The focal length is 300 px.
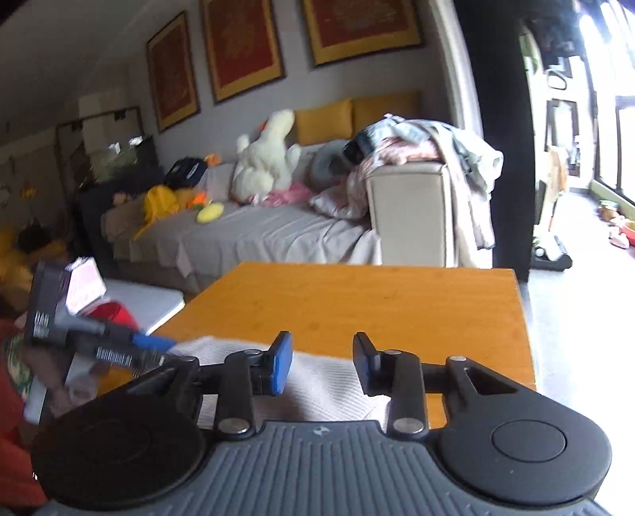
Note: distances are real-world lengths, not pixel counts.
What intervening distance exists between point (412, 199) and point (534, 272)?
41.70 inches

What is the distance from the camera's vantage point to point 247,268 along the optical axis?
66.7 cm

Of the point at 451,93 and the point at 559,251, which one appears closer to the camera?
the point at 451,93

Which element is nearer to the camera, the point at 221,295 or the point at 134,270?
the point at 221,295

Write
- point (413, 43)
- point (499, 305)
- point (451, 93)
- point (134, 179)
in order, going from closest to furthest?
point (499, 305) → point (451, 93) → point (413, 43) → point (134, 179)

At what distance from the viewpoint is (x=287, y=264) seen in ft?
2.111

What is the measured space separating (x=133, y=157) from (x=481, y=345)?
126.85 inches

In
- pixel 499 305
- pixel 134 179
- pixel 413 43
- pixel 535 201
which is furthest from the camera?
pixel 134 179

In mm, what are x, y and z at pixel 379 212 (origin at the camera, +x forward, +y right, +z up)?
(896, 180, 174)

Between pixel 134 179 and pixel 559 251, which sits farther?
pixel 134 179

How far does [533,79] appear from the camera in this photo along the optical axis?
1.007m

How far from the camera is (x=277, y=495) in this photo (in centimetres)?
3.8

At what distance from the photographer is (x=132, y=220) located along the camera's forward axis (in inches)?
81.13

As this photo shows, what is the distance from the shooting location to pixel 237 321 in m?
0.470

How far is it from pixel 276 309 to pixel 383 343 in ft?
0.647

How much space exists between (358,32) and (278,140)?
82.0 centimetres

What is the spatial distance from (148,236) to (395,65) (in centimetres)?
181.3

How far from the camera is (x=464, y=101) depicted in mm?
923

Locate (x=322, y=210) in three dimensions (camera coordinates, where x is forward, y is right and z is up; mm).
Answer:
(1149, 7, 229)

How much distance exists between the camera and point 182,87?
6.722ft

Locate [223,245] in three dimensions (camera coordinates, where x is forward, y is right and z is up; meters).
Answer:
(1.305, -0.445, 0.110)

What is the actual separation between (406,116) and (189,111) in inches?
73.02

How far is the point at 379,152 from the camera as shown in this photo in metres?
0.857
